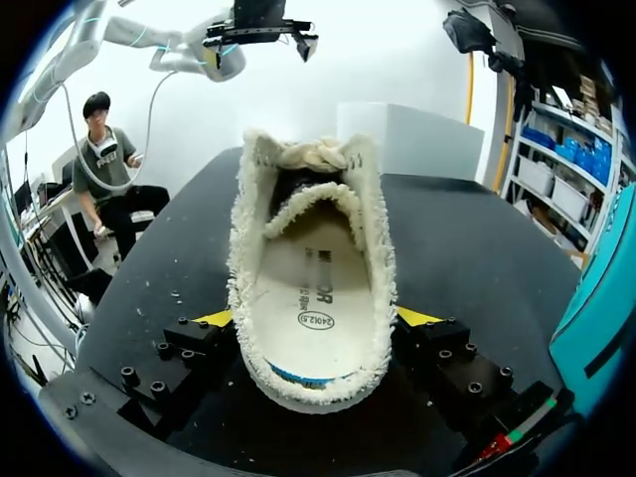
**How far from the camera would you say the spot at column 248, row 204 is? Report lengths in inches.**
3.9

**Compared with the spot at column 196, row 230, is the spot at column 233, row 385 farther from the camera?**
no

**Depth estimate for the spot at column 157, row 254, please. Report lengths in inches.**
6.7

